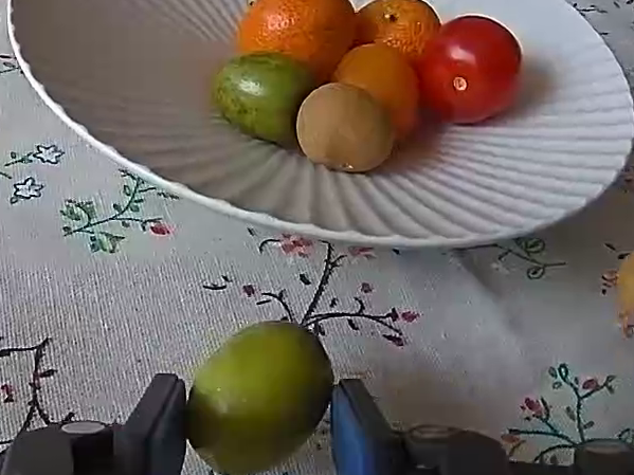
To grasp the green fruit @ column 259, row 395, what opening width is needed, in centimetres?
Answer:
3.2cm
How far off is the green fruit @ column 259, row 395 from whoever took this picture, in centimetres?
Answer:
14.4cm
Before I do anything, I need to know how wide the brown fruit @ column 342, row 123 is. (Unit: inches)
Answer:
1.2in
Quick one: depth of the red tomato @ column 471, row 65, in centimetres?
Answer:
24.1cm
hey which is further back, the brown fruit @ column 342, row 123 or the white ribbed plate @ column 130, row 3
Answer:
The white ribbed plate
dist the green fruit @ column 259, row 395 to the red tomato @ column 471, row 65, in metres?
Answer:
0.144m
